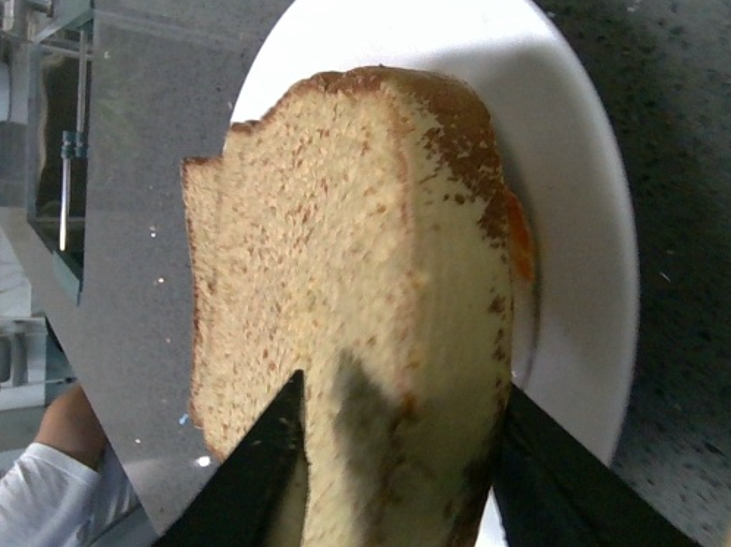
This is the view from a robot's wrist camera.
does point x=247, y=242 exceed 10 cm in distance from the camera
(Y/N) Y.
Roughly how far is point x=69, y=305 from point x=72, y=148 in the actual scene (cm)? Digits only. 22
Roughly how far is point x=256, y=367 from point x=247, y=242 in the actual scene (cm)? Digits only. 4
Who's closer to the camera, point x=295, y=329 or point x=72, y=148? point x=295, y=329
